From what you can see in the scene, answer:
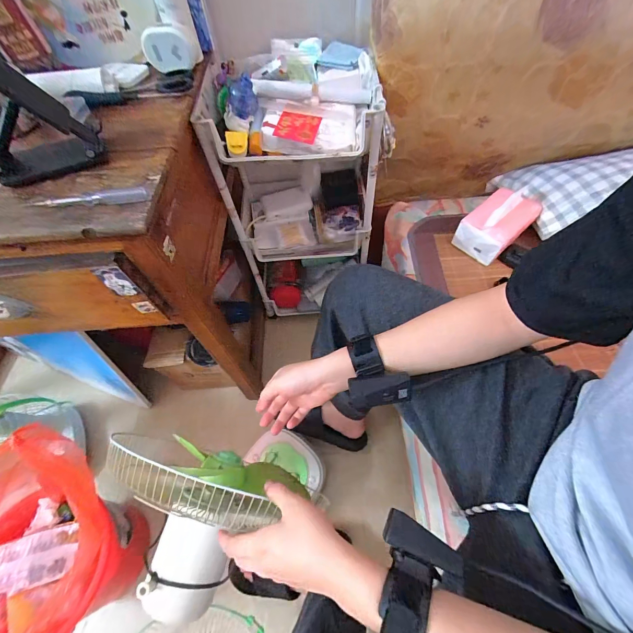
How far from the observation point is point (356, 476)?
0.773 metres

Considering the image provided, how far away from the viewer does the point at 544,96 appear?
1.765 ft

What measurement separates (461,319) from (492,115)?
0.451 metres

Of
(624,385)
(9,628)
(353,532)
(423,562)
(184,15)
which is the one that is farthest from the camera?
(353,532)

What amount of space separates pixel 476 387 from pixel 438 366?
0.057 metres

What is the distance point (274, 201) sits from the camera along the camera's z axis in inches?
30.33

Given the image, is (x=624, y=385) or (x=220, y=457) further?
(x=220, y=457)

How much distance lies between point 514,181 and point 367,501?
2.754ft

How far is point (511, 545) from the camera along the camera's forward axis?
310mm

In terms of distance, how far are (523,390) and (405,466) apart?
0.482 metres

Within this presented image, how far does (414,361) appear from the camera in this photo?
14.75 inches

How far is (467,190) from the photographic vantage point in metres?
0.782

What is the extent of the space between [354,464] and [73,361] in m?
0.761

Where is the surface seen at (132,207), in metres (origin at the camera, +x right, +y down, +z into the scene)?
(-0.192, -0.113, 0.320)

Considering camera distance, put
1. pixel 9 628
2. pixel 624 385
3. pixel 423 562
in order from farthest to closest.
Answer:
pixel 9 628
pixel 423 562
pixel 624 385

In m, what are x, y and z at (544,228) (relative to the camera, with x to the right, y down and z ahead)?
(0.472, -0.182, 0.636)

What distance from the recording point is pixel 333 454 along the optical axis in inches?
31.62

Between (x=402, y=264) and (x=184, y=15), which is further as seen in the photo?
(x=402, y=264)

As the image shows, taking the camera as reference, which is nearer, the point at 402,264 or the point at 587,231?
the point at 587,231

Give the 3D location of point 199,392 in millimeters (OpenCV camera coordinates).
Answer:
(-350, 227, 917)

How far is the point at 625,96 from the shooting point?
0.530 meters

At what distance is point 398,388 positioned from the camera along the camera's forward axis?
1.150 feet

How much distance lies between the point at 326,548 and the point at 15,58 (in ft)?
2.451
